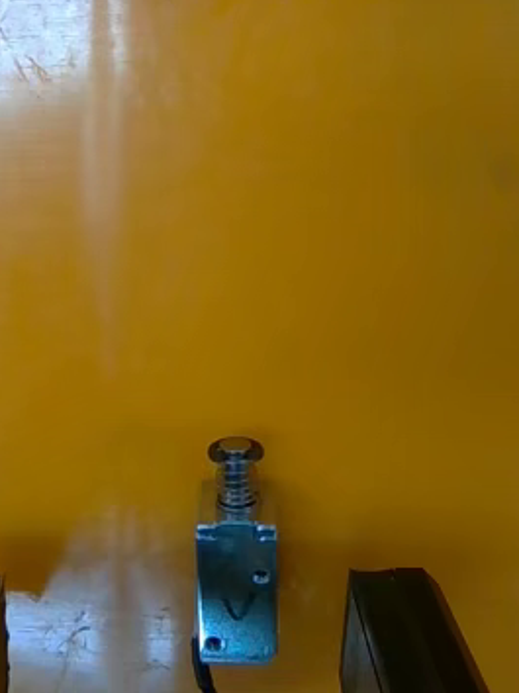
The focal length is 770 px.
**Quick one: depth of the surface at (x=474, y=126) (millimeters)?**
Somewhere near 95 millimeters.

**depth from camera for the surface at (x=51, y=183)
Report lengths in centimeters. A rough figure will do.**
Estimated at 10 centimeters.

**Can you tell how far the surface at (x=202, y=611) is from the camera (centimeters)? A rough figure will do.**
It's 10 centimeters away.

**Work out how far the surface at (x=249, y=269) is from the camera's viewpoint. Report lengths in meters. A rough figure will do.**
The camera is 0.10 meters from the surface at (x=249, y=269).

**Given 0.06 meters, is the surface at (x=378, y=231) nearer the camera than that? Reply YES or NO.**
NO

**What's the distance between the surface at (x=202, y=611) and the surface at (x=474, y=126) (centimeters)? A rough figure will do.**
About 7 centimeters apart.

